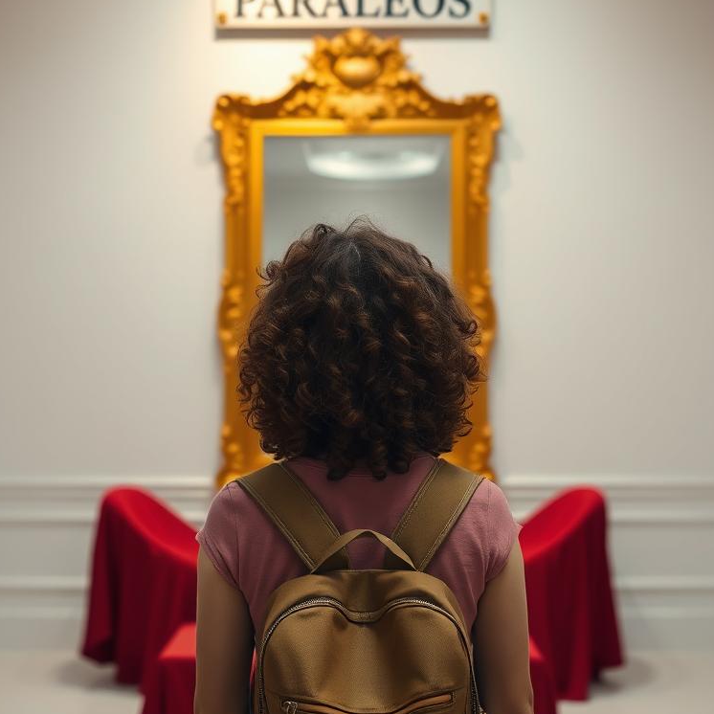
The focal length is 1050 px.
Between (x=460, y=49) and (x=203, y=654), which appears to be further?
(x=460, y=49)

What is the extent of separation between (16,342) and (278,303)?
3770mm

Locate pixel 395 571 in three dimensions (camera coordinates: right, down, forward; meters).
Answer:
(0.05, 0.25, 1.23)

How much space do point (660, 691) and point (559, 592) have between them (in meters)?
0.58

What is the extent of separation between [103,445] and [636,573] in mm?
2508

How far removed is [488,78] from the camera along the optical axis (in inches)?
188

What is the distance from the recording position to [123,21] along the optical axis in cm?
478

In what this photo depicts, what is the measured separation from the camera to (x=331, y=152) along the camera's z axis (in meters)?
4.72

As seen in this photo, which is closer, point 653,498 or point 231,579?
point 231,579

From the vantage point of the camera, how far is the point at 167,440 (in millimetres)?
4802

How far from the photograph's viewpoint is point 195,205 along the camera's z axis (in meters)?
4.79

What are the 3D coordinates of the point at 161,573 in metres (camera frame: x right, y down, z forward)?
(-0.77, 0.85, 4.15)

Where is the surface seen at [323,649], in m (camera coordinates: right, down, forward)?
(-0.04, 0.33, 1.18)

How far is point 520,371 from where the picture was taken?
4810 mm

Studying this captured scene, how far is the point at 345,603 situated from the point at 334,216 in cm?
353

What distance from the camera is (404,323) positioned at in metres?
1.30

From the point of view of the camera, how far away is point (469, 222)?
4.74 metres

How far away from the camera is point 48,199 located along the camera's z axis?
4.80 m

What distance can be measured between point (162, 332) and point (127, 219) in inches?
21.2

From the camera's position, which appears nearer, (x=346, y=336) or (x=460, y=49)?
(x=346, y=336)

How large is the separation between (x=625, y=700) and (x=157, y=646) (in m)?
1.84
